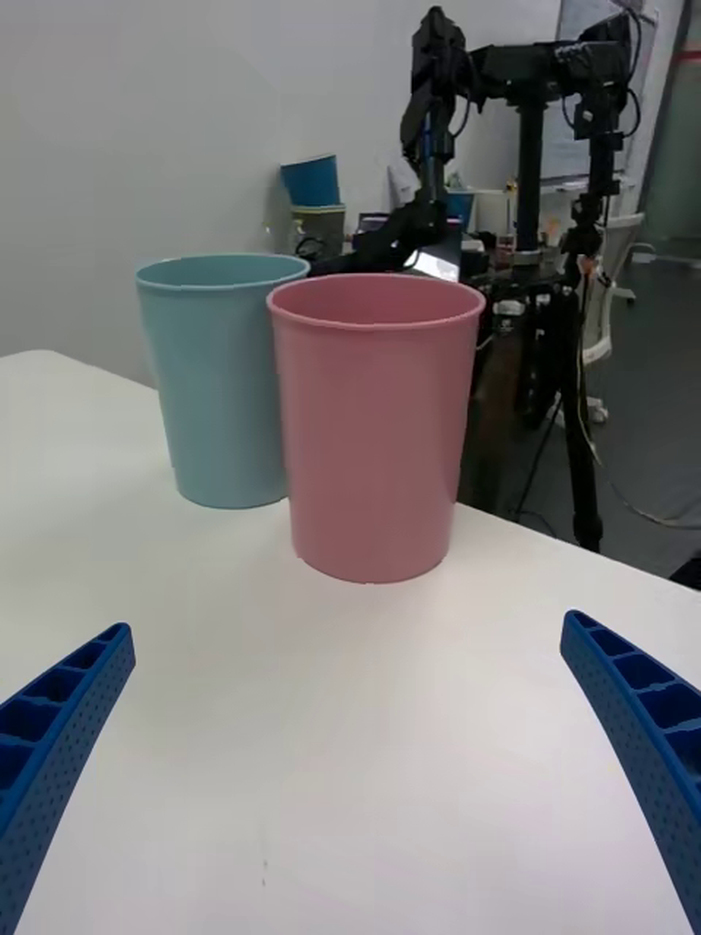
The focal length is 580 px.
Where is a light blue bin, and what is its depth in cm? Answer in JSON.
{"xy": [211, 339], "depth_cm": 49.1}
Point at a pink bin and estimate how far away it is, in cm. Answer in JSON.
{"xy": [376, 398], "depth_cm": 39.2}
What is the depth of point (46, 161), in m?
1.40
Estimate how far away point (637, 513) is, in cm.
207.2
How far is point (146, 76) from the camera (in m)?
1.53
